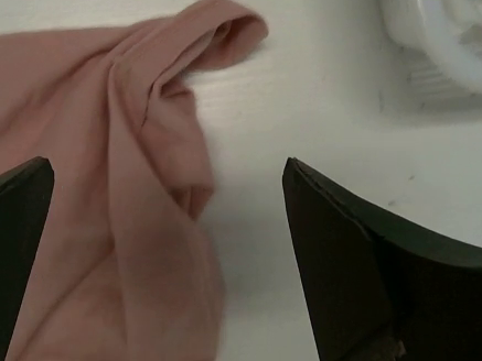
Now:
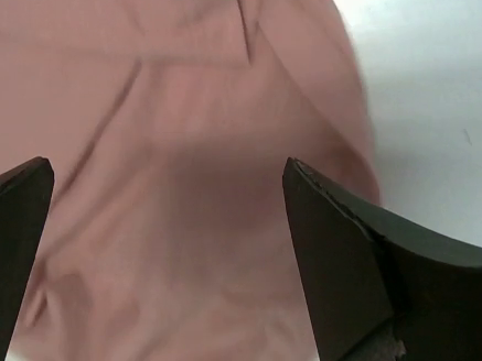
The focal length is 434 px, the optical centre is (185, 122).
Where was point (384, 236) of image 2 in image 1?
on the gripper
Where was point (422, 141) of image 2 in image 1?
hidden
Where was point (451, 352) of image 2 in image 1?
on the gripper
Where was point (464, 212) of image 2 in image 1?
hidden
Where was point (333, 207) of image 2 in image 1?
on the gripper
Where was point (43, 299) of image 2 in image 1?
out of view
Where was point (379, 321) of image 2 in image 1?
on the gripper
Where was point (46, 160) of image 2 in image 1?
on the gripper
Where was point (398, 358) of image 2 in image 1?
on the gripper
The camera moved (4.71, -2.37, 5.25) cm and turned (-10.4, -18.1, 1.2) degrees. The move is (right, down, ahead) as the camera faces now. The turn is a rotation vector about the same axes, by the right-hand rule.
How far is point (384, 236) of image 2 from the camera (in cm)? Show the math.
Same point in image 1: it moves with the camera, so can't triangulate
Depth by eye ≈ 8.2 cm
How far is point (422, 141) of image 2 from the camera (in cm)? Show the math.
Same point in image 1: hidden, so can't triangulate
Depth by eye ≈ 20.0 cm
